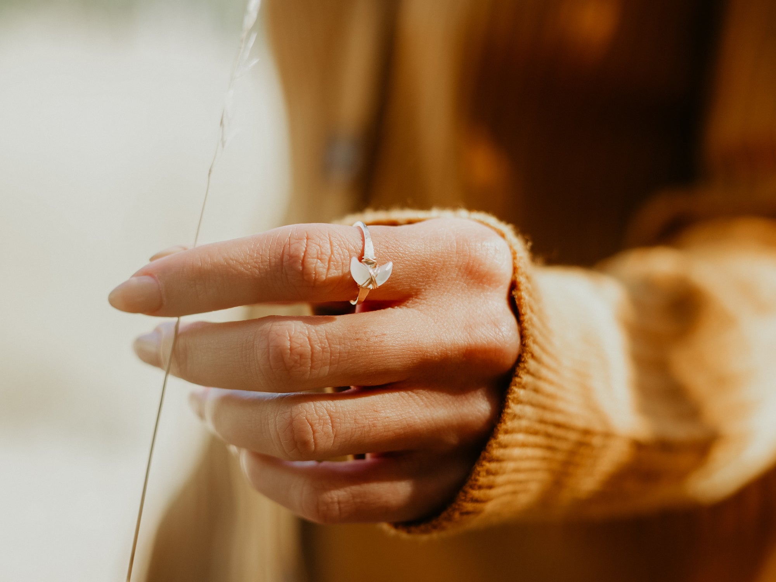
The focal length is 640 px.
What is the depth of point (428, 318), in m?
0.17
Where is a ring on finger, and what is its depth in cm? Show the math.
Location: (368, 268)
Opposite edges: (363, 223), (363, 301)
Apparent size = 301 - 223 = 78 px
Physical size ≈ 1.9 cm
Distance = focal length · physical size / apparent size = 640 · 1.9 / 78 = 15.6 cm
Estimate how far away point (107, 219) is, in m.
0.19
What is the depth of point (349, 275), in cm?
15.5
